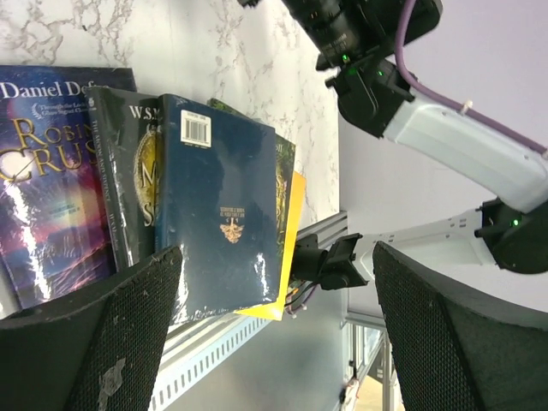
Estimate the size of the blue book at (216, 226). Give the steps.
Real size ≈ 21.4 cm
Edge pixels: (213, 108), (219, 313)
Size in pixels = √((219 − 213)² + (313 − 108)²) = 205 px
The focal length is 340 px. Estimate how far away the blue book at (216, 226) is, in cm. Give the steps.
Depth = focal length × real size ÷ size in pixels = 340 × 21.4 ÷ 205 = 35.5 cm
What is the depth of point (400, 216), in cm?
83.6
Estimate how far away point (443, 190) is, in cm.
77.0
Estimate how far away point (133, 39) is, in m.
0.341
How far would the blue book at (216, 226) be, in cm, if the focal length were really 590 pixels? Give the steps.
Depth = focal length × real size ÷ size in pixels = 590 × 21.4 ÷ 205 = 61.6 cm
